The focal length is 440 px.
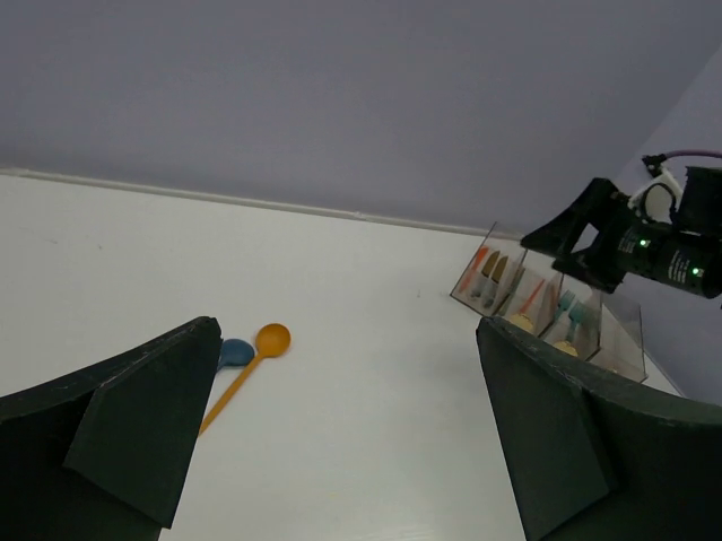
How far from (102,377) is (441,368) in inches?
22.03

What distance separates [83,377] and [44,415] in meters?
0.02

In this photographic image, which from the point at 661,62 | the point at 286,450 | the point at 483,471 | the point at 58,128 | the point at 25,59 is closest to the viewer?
the point at 286,450

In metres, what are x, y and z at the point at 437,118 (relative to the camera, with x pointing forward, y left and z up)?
(0.775, -0.135, 0.267)

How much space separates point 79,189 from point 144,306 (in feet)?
0.83

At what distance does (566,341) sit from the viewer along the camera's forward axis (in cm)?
70.0

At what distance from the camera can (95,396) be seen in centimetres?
8.3

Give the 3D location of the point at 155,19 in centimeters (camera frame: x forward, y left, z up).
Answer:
(57.7, 26.8, 32.7)

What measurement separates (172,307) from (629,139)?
36.43 inches

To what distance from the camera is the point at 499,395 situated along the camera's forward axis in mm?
129

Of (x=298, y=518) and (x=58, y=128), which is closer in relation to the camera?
(x=298, y=518)

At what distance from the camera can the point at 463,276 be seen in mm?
773

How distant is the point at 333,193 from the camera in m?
0.84

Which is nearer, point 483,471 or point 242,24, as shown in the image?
point 483,471

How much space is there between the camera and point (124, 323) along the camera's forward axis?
0.50m

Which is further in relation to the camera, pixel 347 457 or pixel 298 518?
pixel 347 457

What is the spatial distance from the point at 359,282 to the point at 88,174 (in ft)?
1.52

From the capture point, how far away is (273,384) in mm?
507

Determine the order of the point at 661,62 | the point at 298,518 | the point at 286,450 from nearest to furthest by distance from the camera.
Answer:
the point at 298,518, the point at 286,450, the point at 661,62

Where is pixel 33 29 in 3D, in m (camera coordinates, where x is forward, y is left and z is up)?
(0.556, 0.409, 0.300)

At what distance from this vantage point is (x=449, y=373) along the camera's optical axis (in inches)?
24.14

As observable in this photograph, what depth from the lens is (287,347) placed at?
54.4 cm

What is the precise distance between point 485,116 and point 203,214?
51.7 cm
